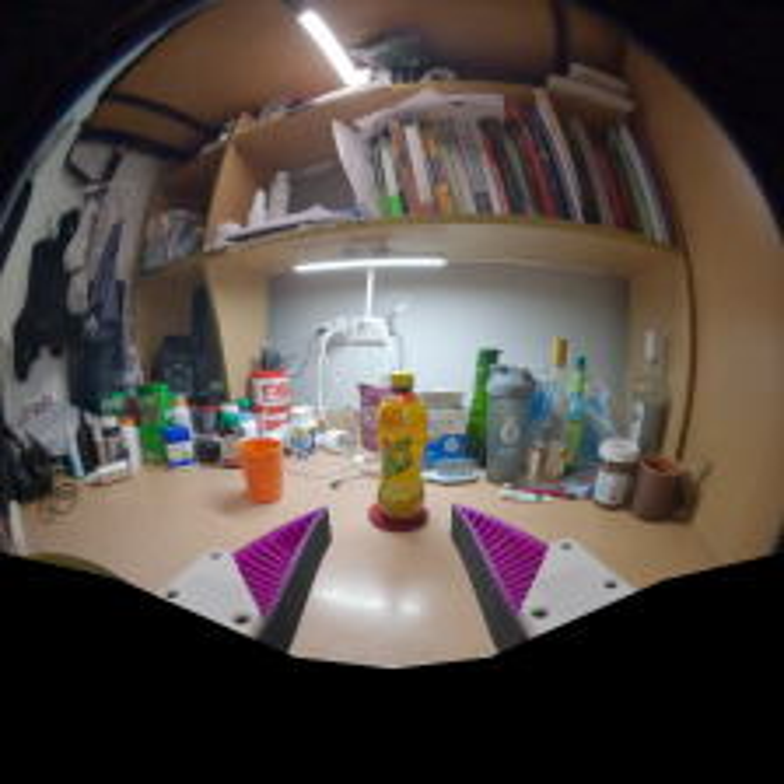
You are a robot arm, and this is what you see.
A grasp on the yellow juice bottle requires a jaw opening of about 5.9 centimetres.
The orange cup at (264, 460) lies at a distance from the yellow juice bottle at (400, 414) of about 22.8 centimetres.
